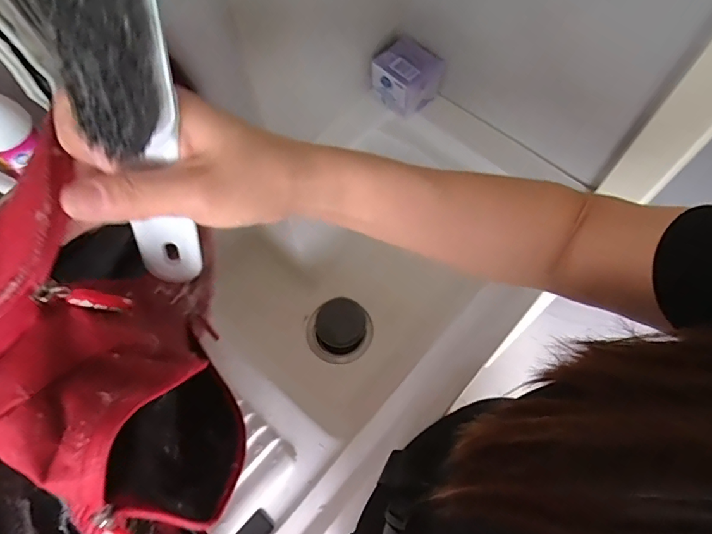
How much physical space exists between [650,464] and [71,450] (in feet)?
0.76

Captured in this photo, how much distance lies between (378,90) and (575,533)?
628 millimetres

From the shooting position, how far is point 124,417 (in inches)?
8.44

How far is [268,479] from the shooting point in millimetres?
537

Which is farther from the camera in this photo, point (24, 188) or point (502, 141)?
point (502, 141)

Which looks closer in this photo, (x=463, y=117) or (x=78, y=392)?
(x=78, y=392)

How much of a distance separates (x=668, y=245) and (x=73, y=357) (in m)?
0.33

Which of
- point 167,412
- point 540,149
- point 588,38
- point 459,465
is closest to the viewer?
point 459,465

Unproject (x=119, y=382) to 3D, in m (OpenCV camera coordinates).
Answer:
(-0.111, 0.054, 0.226)

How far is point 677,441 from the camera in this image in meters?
0.17

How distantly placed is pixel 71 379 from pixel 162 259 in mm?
91

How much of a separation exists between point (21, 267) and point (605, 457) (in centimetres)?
26.1

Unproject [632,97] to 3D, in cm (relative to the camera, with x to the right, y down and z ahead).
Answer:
(31.3, -19.2, 54.6)

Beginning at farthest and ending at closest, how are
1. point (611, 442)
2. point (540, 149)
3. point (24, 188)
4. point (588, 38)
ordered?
point (540, 149), point (588, 38), point (24, 188), point (611, 442)

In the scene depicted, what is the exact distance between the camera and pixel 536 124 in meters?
0.65

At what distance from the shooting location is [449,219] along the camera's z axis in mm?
323

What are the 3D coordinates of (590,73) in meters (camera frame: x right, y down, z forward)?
(0.264, -0.217, 0.541)

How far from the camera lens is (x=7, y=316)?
0.22 m

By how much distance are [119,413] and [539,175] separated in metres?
0.64

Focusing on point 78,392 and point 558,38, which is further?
point 558,38

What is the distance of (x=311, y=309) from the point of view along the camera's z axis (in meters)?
0.82

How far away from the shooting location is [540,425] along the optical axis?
23.2 cm

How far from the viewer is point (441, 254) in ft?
1.16
